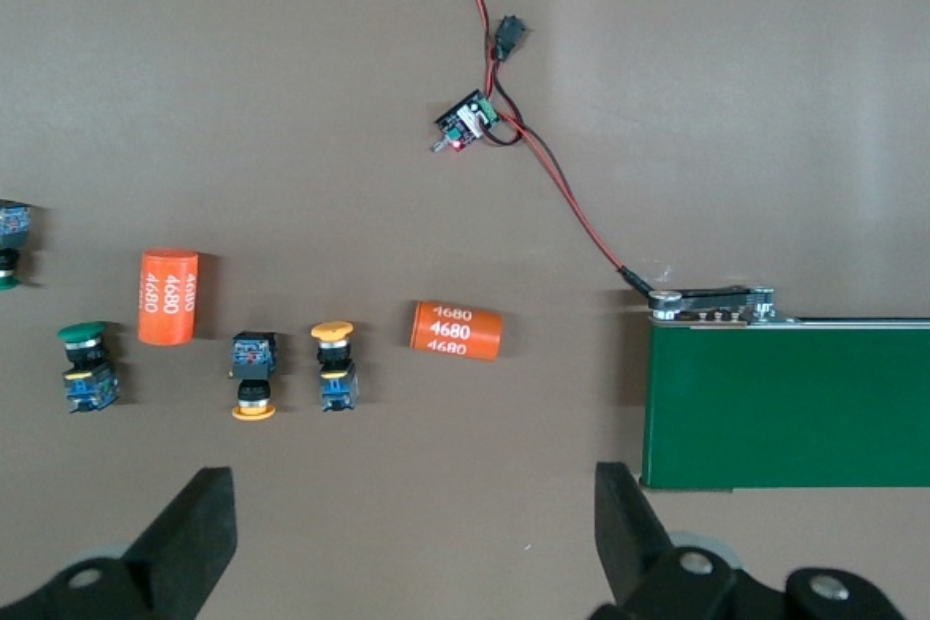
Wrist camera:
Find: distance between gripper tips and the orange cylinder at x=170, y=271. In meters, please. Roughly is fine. 0.45 m
